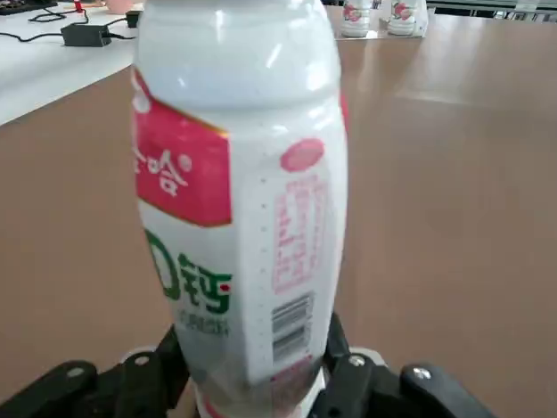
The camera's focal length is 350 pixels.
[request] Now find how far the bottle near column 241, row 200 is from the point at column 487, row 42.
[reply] 94.5 cm.
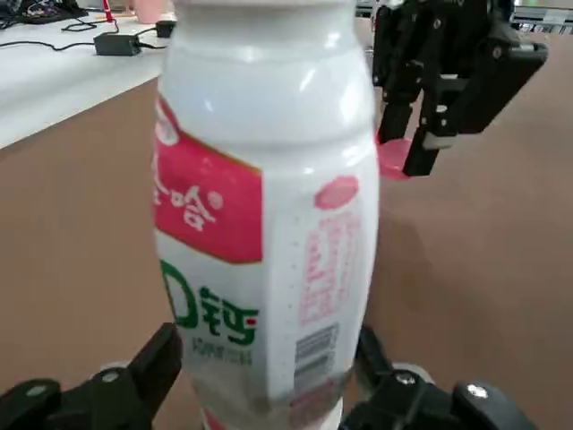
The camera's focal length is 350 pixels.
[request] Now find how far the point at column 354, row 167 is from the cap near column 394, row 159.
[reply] 22.5 cm.
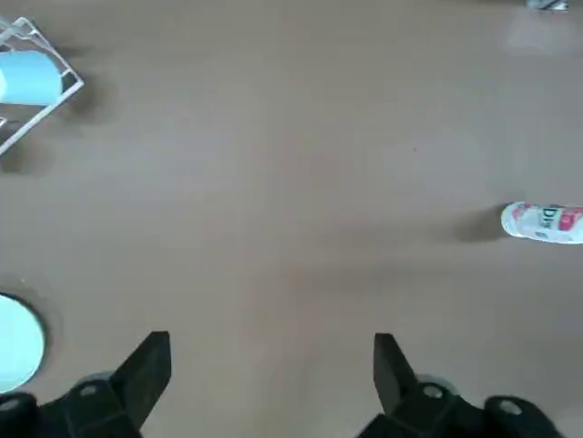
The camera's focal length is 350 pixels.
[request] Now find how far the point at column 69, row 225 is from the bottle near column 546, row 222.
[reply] 81.6 cm.
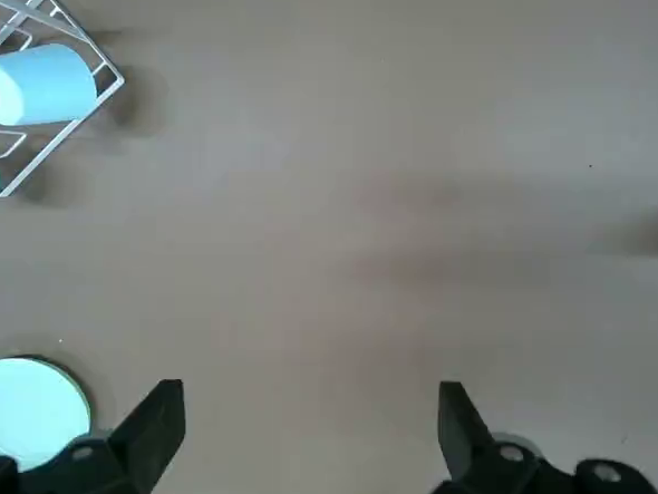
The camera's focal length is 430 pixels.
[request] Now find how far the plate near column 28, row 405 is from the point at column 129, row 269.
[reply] 25.4 cm.
